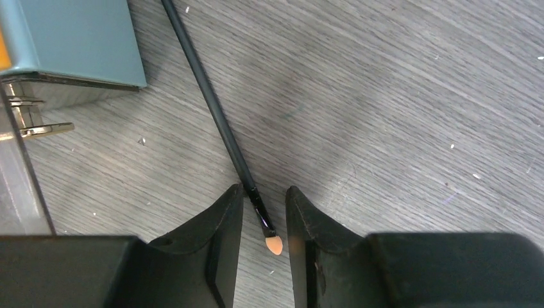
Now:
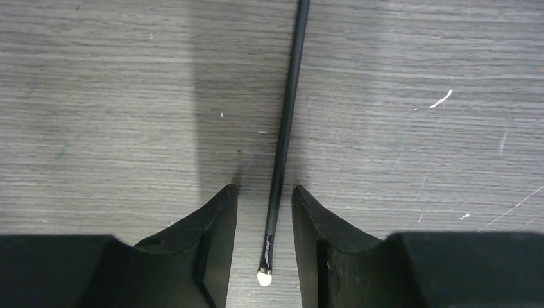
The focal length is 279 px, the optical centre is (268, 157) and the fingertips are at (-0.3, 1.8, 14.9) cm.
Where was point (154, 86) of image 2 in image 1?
[411, 97]
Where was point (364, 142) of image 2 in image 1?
out of view
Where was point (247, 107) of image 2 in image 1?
[477, 150]
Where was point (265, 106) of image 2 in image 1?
[492, 155]
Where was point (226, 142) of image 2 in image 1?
[440, 171]
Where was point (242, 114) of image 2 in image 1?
[469, 154]
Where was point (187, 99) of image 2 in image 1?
[432, 120]
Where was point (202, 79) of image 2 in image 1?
[455, 109]
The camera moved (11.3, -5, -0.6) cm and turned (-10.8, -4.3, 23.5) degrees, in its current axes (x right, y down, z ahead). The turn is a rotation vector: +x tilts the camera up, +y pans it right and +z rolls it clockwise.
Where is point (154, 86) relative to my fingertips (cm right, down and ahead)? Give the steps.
Same point in image 1: (411, 97)
Lens distortion: small
Corrected for the turn = (411, 97) rotated by (10.8, 4.3, -23.5) degrees = (399, -29)
Shift in x = 399 - 154 = 245 px
Pixels from centre = 399 - 268 = 131 px
Depth = (focal length * move right - pixels from centre * move ahead) / shift = (279 * 11.3 - 131 * (-0.6)) / 245 = (3152.7 - (-78.6)) / 245 = 3231.3 / 245 = 13.2 cm
Right of the camera = (x - centre x) * depth / focal length = (154 - 268) * 13.2 / 279 = -5.4 cm
Down from the camera = (y - centre y) * depth / focal length = (86 - 157) * 13.2 / 279 = -3.4 cm
From the fingertips = (right, down, depth) - fingertips = (-5.4, -3.4, 13.2) - (-0.3, 1.8, 14.9) = (-5.1, -5.2, -1.7) cm
Between the fingers? no
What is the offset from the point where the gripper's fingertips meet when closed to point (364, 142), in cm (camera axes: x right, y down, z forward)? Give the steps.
Same point in image 1: out of view, so can't triangulate
Depth ≈ 14.2 cm
Right of the camera = (x - centre x) * depth / focal length = (364 - 268) * 14.2 / 279 = 4.9 cm
Down from the camera = (y - centre y) * depth / focal length = (142 - 157) * 14.2 / 279 = -0.8 cm
From the fingertips = (right, down, depth) - fingertips = (4.9, -0.8, 14.2) - (-0.3, 1.8, 14.9) = (5.2, -2.6, -0.7) cm
Between the fingers? no
